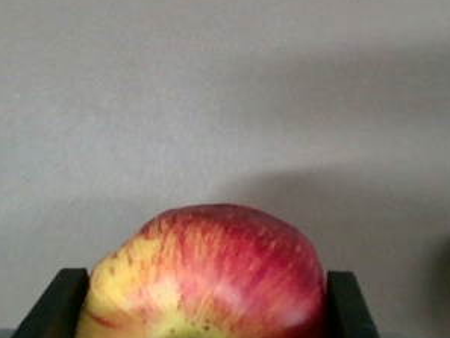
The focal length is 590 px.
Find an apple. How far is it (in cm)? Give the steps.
Location: (202, 322)
Opposite edges: (76, 328), (323, 328)
Span in pixels = 323 - 76 = 247 px
True span ≈ 5.9 cm
Depth = focal length * true span / span in pixels = 590 * 5.9 / 247 = 14.1 cm
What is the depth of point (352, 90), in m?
0.236
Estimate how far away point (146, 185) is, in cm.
24.2
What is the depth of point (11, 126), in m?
0.249
